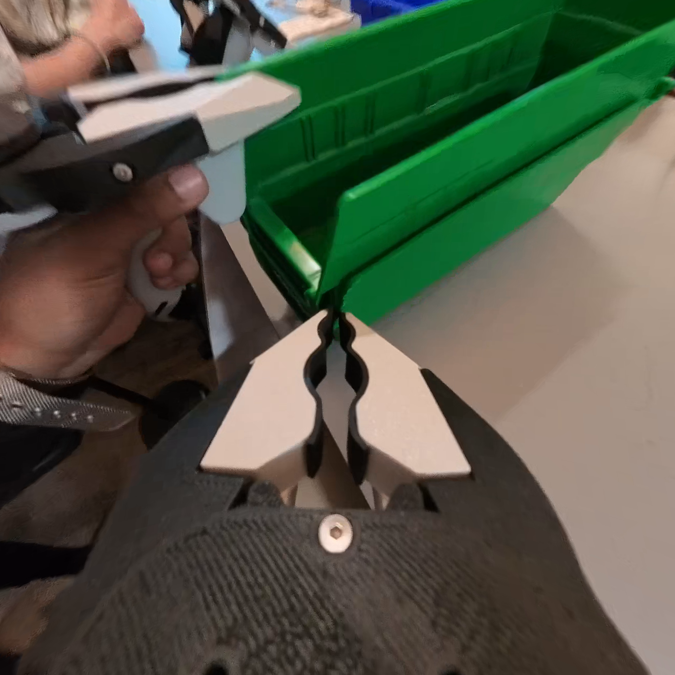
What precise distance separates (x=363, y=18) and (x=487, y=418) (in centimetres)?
69.5

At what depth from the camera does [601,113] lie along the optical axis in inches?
6.82

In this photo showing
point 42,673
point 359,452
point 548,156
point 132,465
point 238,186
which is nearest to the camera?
point 42,673

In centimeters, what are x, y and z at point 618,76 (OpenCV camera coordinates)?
(14.6, -13.6, 14.8)

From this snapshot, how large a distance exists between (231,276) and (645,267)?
0.374 metres

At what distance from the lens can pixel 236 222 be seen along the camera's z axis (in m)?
0.310

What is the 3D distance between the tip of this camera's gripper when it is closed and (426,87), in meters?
0.172

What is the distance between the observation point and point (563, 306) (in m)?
0.231

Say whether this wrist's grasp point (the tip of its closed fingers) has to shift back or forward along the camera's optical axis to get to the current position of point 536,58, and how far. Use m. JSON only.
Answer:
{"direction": "forward", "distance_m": 0.078}

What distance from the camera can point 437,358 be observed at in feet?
0.715

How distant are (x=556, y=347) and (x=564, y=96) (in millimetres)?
158

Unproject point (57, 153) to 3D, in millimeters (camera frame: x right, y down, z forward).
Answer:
(-94, -61, 95)

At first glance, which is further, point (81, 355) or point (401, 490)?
point (81, 355)

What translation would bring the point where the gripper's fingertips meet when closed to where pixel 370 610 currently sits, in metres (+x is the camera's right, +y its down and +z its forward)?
(0.005, 0.054, -0.111)

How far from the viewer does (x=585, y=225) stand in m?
0.271

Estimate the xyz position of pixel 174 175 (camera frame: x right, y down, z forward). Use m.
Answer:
(-0.072, -0.072, 0.126)

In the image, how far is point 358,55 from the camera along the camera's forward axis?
0.155 metres

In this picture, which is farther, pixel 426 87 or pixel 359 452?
pixel 426 87

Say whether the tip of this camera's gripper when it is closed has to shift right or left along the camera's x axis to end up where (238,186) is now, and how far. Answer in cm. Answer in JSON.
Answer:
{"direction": "left", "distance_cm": 5.3}

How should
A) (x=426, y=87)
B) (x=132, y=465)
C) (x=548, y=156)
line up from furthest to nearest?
(x=132, y=465) → (x=426, y=87) → (x=548, y=156)

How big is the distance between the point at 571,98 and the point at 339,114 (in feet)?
0.390

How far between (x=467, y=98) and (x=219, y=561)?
0.306 m

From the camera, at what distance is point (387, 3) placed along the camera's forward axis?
0.446m

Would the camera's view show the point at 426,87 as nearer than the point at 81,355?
No

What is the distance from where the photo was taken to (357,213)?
4.14 inches

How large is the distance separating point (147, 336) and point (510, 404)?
127.0 centimetres

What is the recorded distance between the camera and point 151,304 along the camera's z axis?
179 mm
